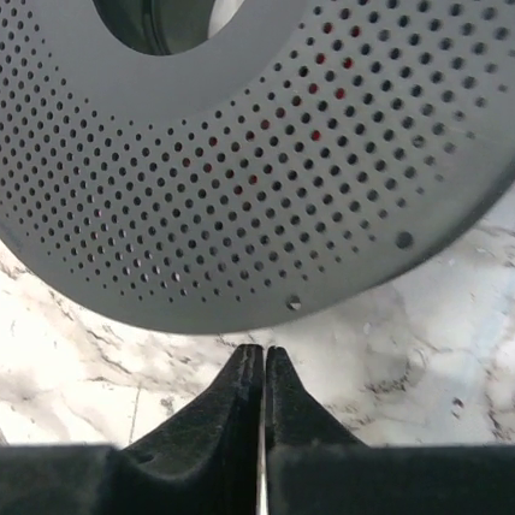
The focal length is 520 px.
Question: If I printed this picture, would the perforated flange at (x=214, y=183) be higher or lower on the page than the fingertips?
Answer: Higher.

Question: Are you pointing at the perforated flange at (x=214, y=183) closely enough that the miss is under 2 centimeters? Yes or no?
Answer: No.

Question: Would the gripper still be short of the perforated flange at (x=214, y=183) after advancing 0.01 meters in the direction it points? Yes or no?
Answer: Yes.

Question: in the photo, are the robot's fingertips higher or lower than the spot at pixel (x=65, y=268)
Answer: Lower.

